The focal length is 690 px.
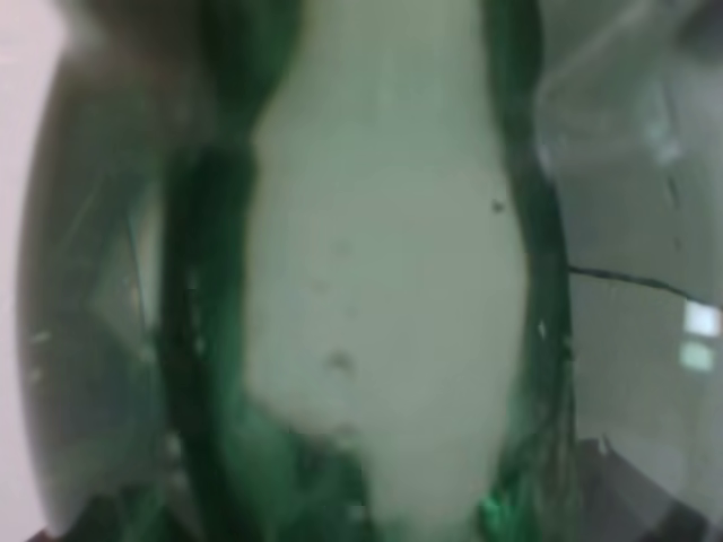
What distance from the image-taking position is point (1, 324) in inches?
5.15
